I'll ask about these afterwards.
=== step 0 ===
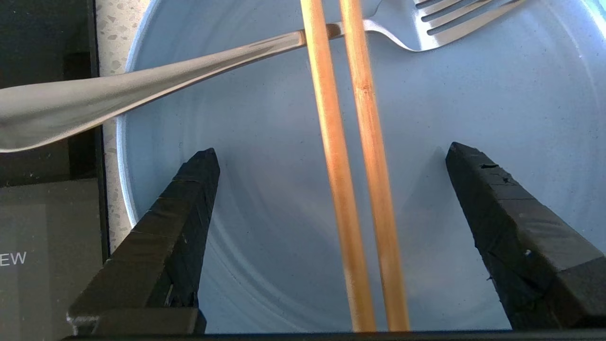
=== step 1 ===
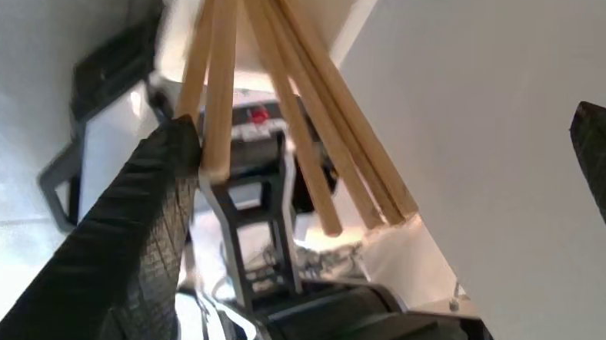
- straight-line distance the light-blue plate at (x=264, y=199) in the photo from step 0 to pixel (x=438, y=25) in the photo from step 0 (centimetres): 10.5
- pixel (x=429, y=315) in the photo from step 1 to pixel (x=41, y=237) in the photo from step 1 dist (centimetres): 92.0
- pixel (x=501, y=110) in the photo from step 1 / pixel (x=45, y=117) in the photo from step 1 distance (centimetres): 89.6
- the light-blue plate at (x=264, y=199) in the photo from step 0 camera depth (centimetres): 13.0
